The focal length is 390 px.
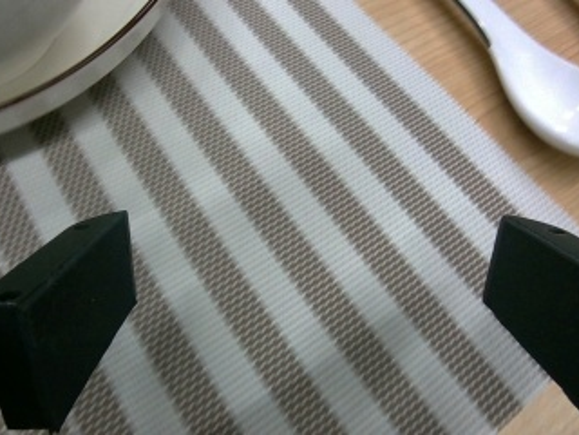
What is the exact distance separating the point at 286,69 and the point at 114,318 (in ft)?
0.366

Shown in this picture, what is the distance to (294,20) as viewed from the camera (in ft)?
0.538

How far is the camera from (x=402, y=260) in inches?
4.93

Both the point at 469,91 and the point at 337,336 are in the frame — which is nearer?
the point at 337,336

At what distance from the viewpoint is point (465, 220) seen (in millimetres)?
134

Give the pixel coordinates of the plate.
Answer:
(26,86)

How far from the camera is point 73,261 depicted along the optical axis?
0.219ft

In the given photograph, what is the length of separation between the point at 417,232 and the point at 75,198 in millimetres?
110

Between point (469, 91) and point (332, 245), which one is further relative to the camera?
point (469, 91)

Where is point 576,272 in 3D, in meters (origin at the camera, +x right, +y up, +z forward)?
(0.050, -0.010, 0.070)

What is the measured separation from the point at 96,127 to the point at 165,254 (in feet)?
0.175

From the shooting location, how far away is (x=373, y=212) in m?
0.131

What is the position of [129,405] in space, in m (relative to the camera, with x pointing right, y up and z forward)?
(-0.042, -0.049, 0.100)

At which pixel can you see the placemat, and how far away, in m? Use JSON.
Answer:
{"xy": [297, 209], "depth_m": 0.128}

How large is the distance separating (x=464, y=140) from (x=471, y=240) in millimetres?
40

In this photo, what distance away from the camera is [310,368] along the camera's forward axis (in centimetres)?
10.9

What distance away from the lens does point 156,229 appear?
0.120 meters

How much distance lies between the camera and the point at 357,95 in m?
0.151

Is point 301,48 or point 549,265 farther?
point 301,48

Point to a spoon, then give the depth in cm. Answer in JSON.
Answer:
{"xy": [569, 100], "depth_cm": 14.8}
